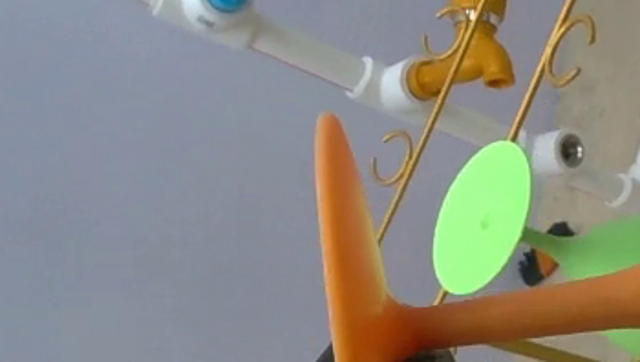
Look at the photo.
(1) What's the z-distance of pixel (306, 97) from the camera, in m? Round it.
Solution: 0.78
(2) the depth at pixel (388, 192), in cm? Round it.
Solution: 79
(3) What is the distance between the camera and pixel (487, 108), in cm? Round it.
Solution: 86
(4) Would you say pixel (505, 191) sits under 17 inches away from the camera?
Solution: yes
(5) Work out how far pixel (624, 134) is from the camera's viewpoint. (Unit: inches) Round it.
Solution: 31
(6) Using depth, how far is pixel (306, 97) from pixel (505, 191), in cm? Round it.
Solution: 45
